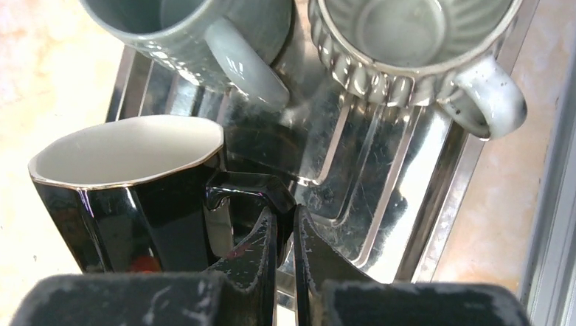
[request] Give me the depth of the spot at pixel <262, 185>. Use cm.
[reply] around 13.5cm
[request] Give me the depth of the spot at pixel <518, 82>. Use cm.
[reply] around 19.2cm
[request] Give me the depth of the spot at pixel <272, 27>. Use cm.
[reply] around 19.8cm
[request] Give me the depth of the spot at pixel <57, 81>. Use cm.
[reply] around 27.3cm
[request] Give me the depth of the spot at pixel <23, 134>. Use cm.
[reply] around 28.4cm
[request] Give me the depth of the spot at pixel <23, 65>. Use cm.
[reply] around 28.2cm
[request] How far does the camera sit from the spot at pixel <559, 86>? Use cm.
[reply] around 18.7cm
[request] need distance the spot at pixel <559, 86> to the spot at pixel <262, 185>
Use cm.
[reply] around 19.1cm
